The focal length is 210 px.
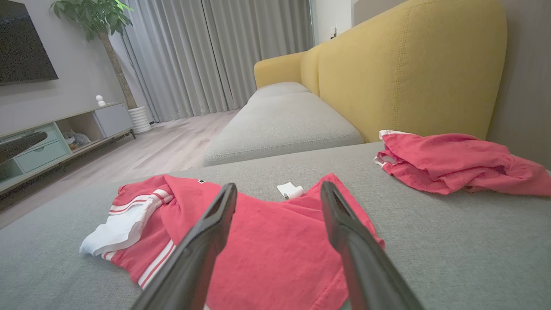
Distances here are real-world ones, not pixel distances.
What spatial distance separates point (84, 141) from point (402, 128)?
2943 mm

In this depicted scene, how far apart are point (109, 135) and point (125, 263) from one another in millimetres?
2827

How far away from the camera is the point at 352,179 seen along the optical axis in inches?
12.93

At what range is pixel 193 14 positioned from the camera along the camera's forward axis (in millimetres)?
3102

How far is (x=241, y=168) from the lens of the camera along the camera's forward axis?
0.445 meters

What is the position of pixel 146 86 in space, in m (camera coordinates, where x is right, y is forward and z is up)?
(-2.203, 3.553, 1.449)

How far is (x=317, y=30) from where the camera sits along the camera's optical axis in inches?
108.17

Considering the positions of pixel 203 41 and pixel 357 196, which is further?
pixel 203 41

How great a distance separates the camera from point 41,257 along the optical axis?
28.6cm

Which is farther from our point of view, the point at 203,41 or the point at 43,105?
the point at 203,41

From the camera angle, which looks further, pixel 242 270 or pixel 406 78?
pixel 406 78

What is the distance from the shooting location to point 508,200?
0.797 ft

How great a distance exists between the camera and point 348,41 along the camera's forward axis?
0.839 meters

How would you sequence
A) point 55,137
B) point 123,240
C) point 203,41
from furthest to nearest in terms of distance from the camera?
point 203,41 > point 55,137 > point 123,240

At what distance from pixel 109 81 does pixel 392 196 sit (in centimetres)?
384.1

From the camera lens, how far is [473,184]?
24.8 centimetres

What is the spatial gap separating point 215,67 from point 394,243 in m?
3.811

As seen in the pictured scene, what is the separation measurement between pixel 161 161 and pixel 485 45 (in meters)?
1.984

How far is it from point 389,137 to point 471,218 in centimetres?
17.1

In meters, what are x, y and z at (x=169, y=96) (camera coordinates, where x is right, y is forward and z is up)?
(-1.827, 3.613, 1.302)

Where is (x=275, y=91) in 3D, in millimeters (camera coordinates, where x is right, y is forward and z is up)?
(-5, 1941, 738)

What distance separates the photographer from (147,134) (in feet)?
9.611

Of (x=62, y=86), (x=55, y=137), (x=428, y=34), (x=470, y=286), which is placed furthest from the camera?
(x=62, y=86)
